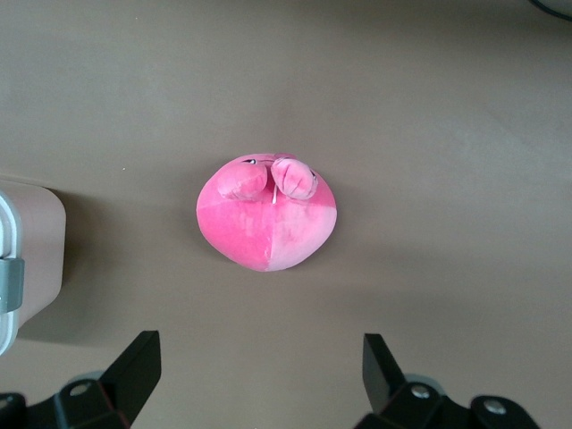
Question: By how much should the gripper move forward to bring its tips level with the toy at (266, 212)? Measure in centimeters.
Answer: 25.8 centimeters

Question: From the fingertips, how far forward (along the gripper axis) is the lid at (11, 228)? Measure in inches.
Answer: 9.6 inches

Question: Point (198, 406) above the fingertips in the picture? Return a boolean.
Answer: false

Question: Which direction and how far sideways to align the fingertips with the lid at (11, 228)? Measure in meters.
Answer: 0.310 meters left

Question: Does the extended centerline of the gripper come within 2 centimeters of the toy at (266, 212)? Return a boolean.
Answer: false

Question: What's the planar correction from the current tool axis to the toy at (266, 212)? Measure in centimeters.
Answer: 1.3 centimeters left / 3.4 centimeters up

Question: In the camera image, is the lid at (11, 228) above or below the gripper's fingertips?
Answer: above

